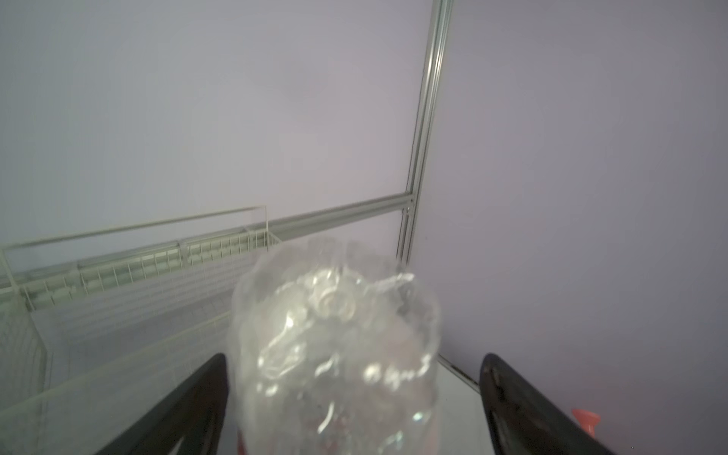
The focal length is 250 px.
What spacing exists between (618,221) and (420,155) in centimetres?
41.0

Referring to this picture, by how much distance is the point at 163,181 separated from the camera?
0.325 m

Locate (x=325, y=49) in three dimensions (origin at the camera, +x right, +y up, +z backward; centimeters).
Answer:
(-5.3, 26.9, -42.2)

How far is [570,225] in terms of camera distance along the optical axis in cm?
49.9

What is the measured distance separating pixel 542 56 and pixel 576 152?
179 mm

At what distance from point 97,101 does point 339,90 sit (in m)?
0.329

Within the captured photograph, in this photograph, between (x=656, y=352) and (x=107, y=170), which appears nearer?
(x=107, y=170)

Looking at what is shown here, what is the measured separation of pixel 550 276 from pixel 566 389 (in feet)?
0.794

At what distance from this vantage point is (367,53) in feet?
1.588

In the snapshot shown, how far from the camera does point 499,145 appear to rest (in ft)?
1.828

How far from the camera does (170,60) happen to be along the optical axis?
0.295 metres

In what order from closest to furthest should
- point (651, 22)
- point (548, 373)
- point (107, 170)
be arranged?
1. point (107, 170)
2. point (651, 22)
3. point (548, 373)

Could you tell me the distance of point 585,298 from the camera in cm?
50.4

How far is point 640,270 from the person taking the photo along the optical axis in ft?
1.449

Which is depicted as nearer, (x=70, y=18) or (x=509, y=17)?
(x=70, y=18)

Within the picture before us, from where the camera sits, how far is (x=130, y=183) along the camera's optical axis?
0.304 m

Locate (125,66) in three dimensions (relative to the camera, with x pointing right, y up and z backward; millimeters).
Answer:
(-247, 156, -272)
